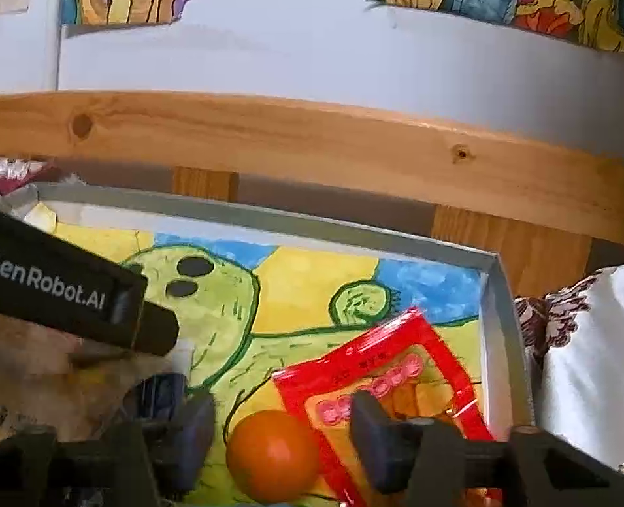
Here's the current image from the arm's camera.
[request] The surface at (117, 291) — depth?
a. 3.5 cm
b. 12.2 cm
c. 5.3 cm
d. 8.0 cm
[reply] b. 12.2 cm
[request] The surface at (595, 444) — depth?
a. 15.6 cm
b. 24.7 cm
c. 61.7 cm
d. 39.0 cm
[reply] a. 15.6 cm
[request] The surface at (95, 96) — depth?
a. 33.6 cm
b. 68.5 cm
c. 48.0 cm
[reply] a. 33.6 cm
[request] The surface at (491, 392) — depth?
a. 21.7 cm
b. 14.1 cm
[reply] a. 21.7 cm
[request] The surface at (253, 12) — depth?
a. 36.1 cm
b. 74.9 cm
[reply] a. 36.1 cm
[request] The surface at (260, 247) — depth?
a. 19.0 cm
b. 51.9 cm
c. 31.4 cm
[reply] c. 31.4 cm
